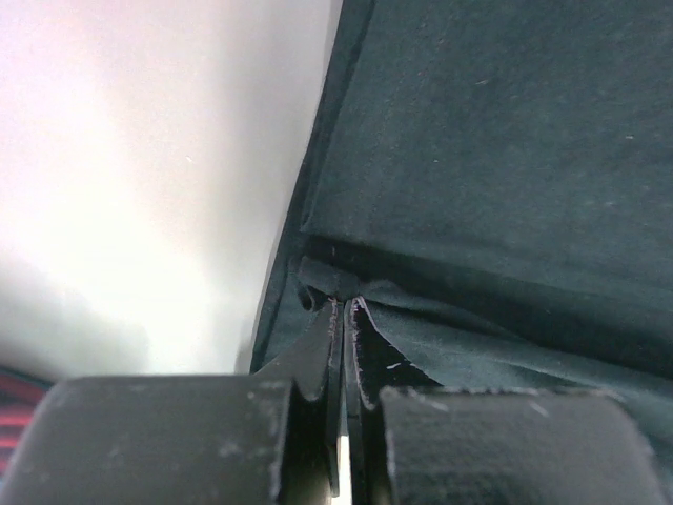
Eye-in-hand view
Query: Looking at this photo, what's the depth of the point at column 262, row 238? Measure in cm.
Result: About 16.4 cm.
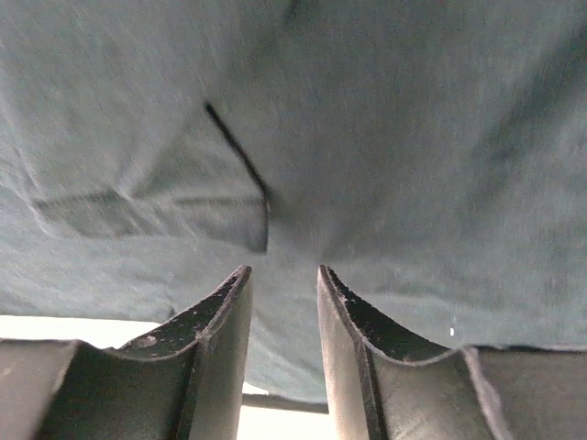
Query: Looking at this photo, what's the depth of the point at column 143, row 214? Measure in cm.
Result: About 17.3 cm.
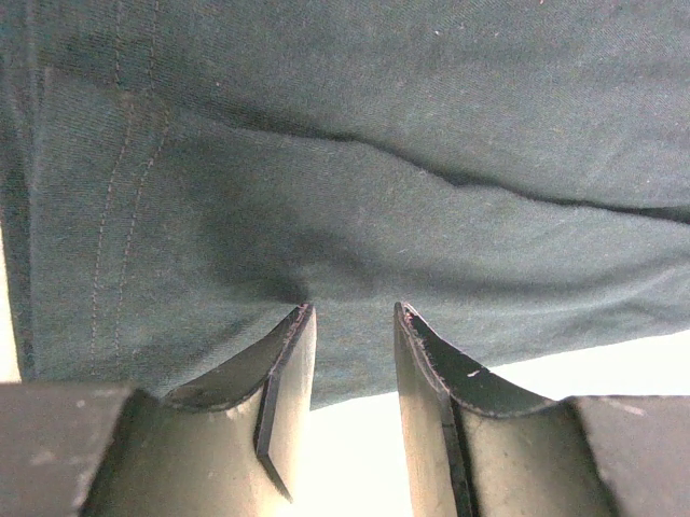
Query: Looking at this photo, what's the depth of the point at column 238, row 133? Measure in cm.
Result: About 10.5 cm.
